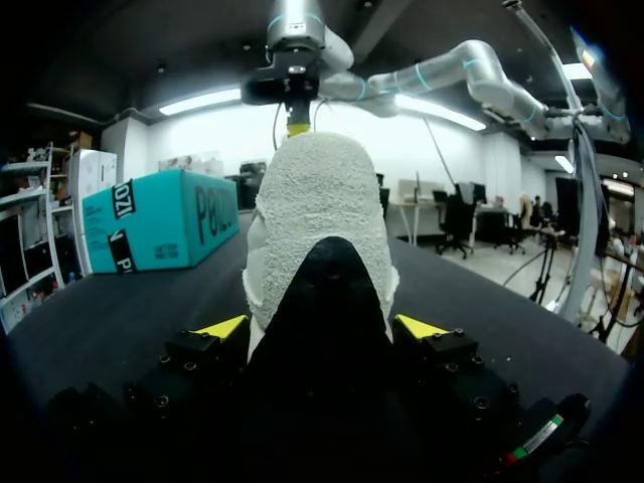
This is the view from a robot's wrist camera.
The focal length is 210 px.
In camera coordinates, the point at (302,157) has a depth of 0.104 metres.
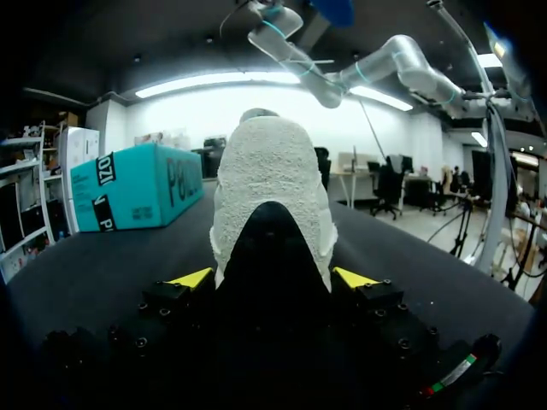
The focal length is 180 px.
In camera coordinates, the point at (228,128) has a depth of 2.902 metres.
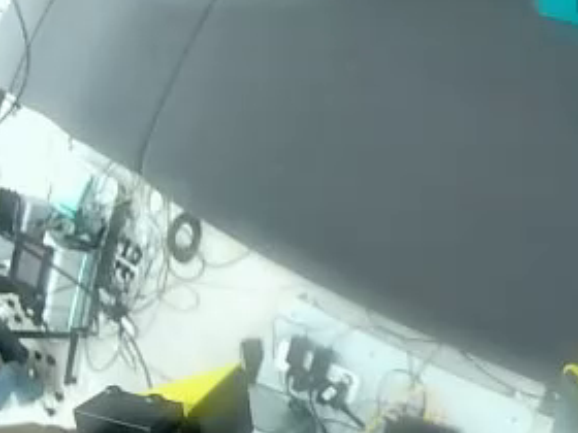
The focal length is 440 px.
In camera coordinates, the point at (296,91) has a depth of 0.587 metres.
